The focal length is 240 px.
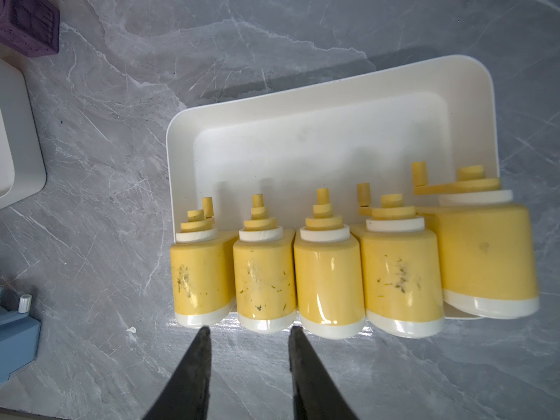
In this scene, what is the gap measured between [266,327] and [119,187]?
0.805ft

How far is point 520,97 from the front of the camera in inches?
8.94

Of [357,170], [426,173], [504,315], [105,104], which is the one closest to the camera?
[504,315]

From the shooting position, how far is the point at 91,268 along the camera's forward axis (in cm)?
28.5

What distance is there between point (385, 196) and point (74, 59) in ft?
1.332

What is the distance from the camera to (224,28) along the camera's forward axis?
0.255 meters

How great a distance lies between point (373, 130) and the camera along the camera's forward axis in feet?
0.782

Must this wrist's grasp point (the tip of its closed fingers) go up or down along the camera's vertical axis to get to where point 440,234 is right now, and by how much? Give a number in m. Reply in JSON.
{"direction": "up", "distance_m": 0.034}

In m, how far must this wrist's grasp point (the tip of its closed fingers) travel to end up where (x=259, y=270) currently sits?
0.073

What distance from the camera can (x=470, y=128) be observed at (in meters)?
0.211

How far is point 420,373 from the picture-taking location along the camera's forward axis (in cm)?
24.3

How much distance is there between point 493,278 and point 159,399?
0.179 meters

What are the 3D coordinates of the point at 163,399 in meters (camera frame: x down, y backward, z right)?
(0.046, -0.059, -0.031)

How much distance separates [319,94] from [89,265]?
1.118ft

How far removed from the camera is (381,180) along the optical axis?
9.39 inches

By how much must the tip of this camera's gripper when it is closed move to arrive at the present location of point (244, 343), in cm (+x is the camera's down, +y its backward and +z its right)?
(9.1, -16.7, -3.0)

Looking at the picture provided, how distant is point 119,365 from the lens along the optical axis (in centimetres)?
28.3

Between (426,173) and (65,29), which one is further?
(65,29)

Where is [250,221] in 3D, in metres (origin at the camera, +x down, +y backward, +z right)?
(0.008, -0.179, -0.023)

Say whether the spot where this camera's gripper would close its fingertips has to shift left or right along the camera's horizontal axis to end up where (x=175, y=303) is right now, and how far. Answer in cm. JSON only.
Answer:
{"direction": "left", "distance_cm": 7.2}

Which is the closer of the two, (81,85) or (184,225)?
(184,225)

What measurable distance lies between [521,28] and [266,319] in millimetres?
309

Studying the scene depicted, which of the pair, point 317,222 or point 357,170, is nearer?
point 317,222

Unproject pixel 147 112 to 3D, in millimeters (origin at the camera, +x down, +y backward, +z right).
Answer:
(-112, -269, -164)

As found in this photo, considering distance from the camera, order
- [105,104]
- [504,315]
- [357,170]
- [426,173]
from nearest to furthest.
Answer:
1. [504,315]
2. [426,173]
3. [357,170]
4. [105,104]

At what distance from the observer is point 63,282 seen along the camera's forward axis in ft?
0.955

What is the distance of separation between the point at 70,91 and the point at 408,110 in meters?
0.410
